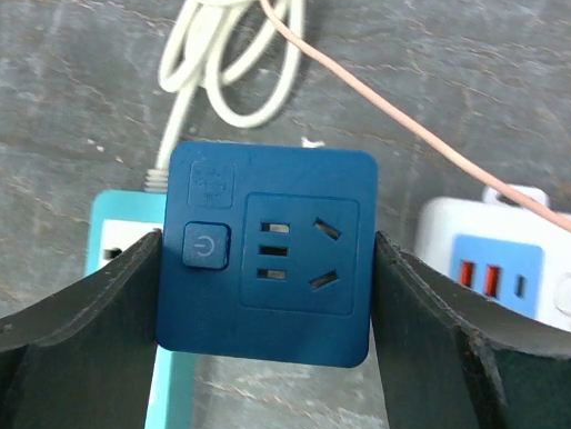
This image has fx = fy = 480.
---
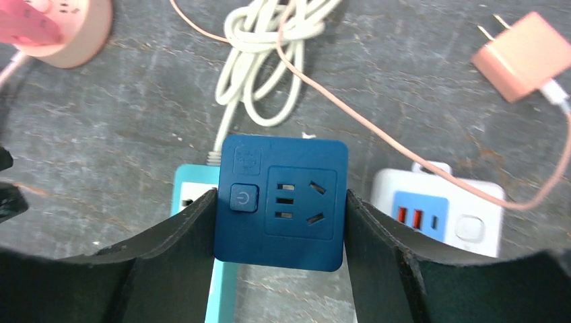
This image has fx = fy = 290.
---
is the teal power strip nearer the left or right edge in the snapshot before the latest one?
Left.
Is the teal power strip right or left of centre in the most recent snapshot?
Left.
